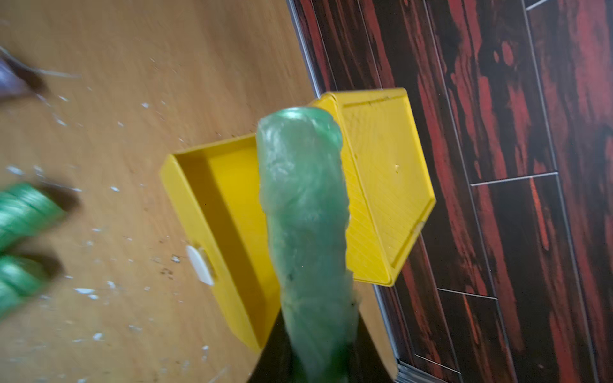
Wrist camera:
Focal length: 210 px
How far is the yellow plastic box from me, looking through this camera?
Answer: 25.0 cm
